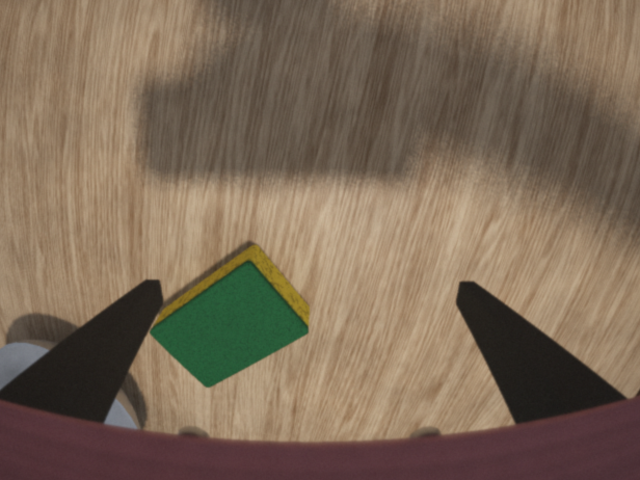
From where the picture was taken, the sponge at (233, 319) is about 10.3 inches away.
Along the camera's viewing axis, the spot at (120, 15) is 8.4 inches out.
The straight-line distance between the sponge at (233, 319) and the spot at (375, 156) is 5.9 inches.
